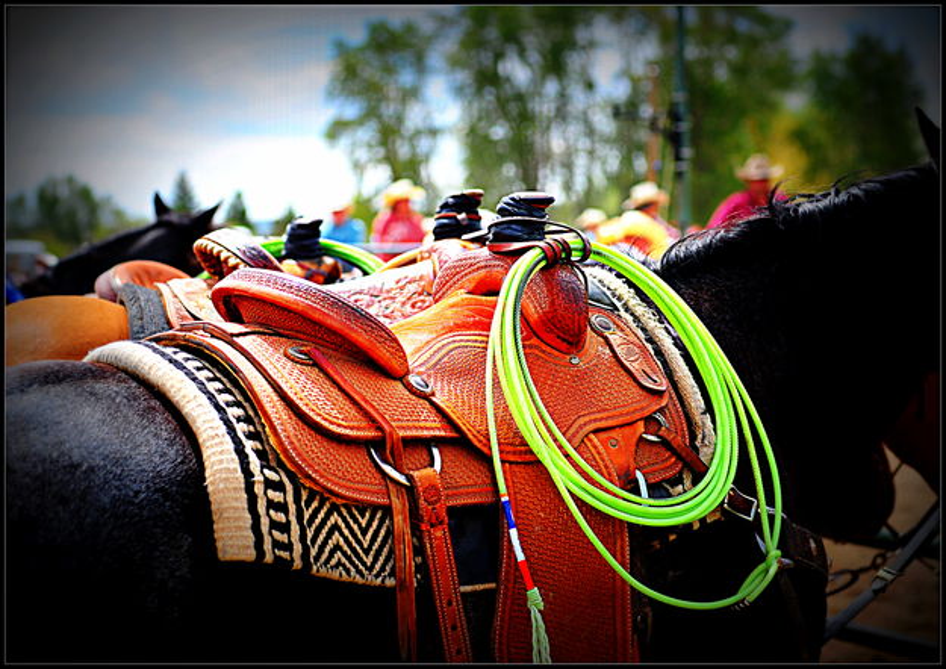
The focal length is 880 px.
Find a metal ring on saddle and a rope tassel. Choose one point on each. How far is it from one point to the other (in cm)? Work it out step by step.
Metal ring on saddle: pixel (397, 472), depth: about 111.9 cm
Rope tassel: pixel (529, 589), depth: about 113.6 cm
Offset across the image: about 22.9 cm
Depth offset = 113.6 - 111.9 = 1.7 cm
Straight-line distance = sqrt(offset across the image^2 + depth offset^2) = sqrt(22.9^2 + 1.7^2) = 23.0 cm
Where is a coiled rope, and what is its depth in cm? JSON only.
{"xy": [610, 494], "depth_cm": 120.4}
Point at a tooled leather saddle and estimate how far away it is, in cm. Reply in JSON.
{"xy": [438, 430], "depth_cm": 116.9}
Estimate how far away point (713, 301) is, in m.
1.539
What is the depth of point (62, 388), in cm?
106.3
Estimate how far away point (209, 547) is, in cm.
103.2
